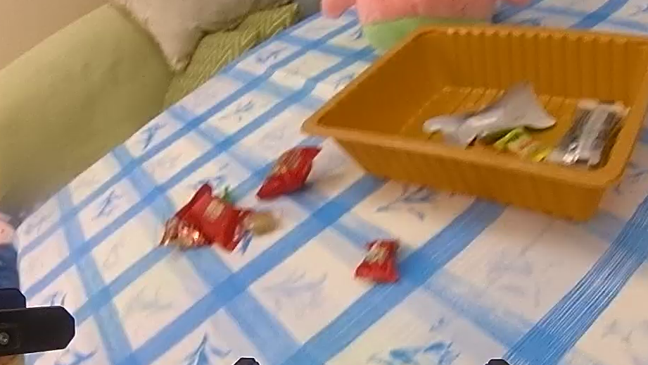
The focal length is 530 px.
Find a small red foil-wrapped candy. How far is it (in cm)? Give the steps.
Position in the image: (378, 265)
Endpoints: (376, 282), (377, 239)
Apparent size = sqrt((377 - 376)**2 + (282 - 239)**2) = 43 px
Actual size ~ 3.1 cm
Distance = focal length * actual size / apparent size = 530 * 3.1 / 43 = 38.2 cm
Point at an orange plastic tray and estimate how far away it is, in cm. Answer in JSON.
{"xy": [441, 72], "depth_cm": 55.1}
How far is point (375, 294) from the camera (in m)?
0.384
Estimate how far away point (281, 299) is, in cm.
40.9
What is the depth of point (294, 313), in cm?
39.4
